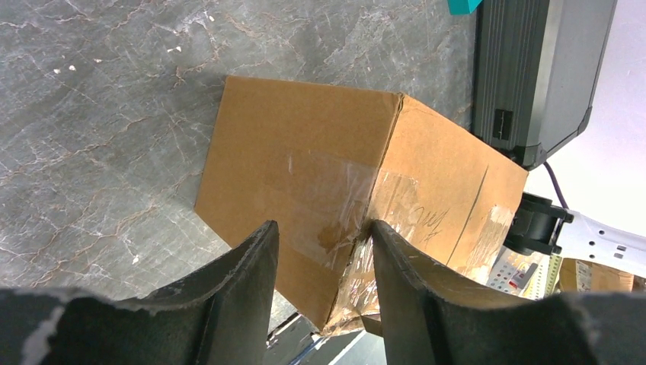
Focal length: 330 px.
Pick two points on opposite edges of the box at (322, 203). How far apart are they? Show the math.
Real span ≈ 24.5 cm
Edge pixels: (203, 173), (499, 248)
Span in pixels = √((499 − 203)² + (248 − 173)²) = 305 px
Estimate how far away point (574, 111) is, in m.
0.502
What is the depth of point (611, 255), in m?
0.424
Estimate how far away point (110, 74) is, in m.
0.196
